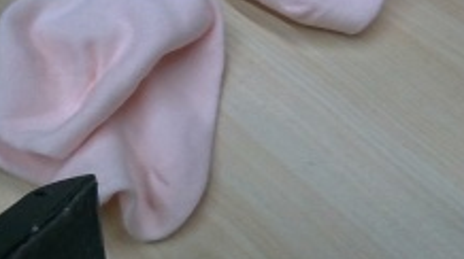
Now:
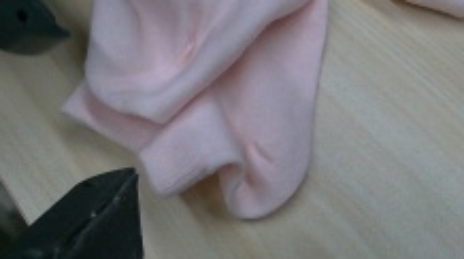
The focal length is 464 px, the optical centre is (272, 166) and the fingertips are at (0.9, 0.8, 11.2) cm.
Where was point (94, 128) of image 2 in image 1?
[3, 168]
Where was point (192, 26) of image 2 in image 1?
[92, 65]
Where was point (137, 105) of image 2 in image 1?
[37, 143]
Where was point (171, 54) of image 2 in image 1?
[73, 92]
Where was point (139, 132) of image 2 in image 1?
[43, 168]
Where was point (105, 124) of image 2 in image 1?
[12, 163]
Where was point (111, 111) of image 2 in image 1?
[15, 151]
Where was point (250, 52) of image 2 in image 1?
[147, 84]
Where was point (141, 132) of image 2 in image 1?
[45, 168]
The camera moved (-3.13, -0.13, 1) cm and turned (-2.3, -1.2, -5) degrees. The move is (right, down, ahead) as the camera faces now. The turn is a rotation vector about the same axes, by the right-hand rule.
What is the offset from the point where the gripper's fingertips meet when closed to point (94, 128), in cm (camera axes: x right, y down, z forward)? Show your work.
In image 1: (3, 168)
Lens distortion: small
Corrected for the turn = (3, 168) rotated by (2.3, 1.2, 5) degrees = (17, 127)
Disparity in x = 17 - 94 = -77 px
Pixels from centre = 17 - 272 = -255 px
Depth = (focal length × move right - pixels from centre × move ahead) / disparity = (464 × (-3.13) - (-255) × 1) / (-77) = (-1452.32 - (-255)) / (-77) = -1197.32 / (-77) = 15.5 cm
Right of the camera = (x - centre x) × depth / focal length = (94 - 272) × 15.5 / 464 = -5.9 cm
Down from the camera = (y - centre y) × depth / focal length = (128 - 166) × 15.5 / 464 = -1.3 cm
Offset = (right, down, depth) - fingertips = (-5.9, -1.3, 15.5) - (0.9, 0.8, 11.2) = (-6.8, -2.1, 4.3) cm
Is that point where the fingertips would close? no
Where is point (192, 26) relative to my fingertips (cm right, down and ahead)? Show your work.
In image 1: (92, 65)
Lens distortion: small
Corrected for the turn = (92, 65) rotated by (2.3, 1.2, 5) degrees = (112, 31)
Disparity in x = 112 - 192 = -80 px
Pixels from centre = 112 - 272 = -160 px
Depth = (focal length × move right - pixels from centre × move ahead) / disparity = (464 × (-3.13) - (-160) × 1) / (-80) = (-1452.32 - (-160)) / (-80) = -1292.32 / (-80) = 16.2 cm
Right of the camera = (x - centre x) × depth / focal length = (192 - 272) × 16.2 / 464 = -2.8 cm
Down from the camera = (y - centre y) × depth / focal length = (26 - 166) × 16.2 / 464 = -4.9 cm
Offset = (right, down, depth) - fingertips = (-2.8, -4.9, 16.2) - (0.9, 0.8, 11.2) = (-3.7, -5.7, 5.0) cm
Is that point where the fingertips would close? no
